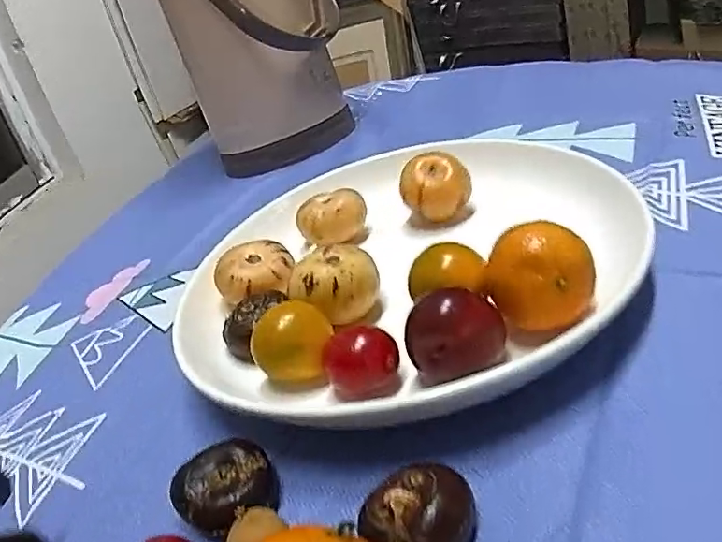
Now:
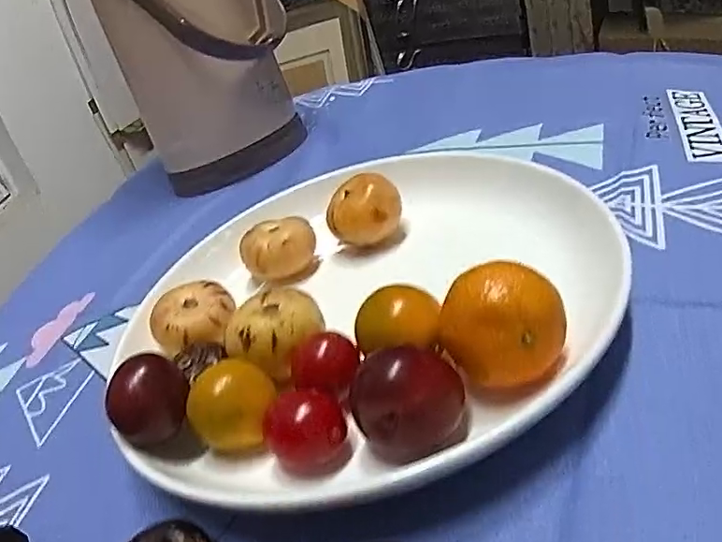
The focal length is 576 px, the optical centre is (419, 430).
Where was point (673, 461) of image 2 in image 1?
[689, 399]
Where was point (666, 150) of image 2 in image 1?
[692, 147]
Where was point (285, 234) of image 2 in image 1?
[338, 204]
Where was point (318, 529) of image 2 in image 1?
[368, 447]
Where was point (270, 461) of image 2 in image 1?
[328, 387]
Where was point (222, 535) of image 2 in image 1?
[278, 456]
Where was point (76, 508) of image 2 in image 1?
[133, 440]
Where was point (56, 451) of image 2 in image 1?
[112, 394]
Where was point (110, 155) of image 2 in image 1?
[154, 144]
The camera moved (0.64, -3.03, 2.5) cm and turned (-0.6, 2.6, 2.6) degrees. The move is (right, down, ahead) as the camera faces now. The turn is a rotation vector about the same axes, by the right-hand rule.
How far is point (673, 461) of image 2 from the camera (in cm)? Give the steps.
Same point in image 1: (689, 399)
Lens distortion: too large to triangulate
Depth by eye ≈ 19.2 cm
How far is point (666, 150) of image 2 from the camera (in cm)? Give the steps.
Same point in image 1: (692, 147)
Lens distortion: too large to triangulate
Depth by eye ≈ 35.0 cm
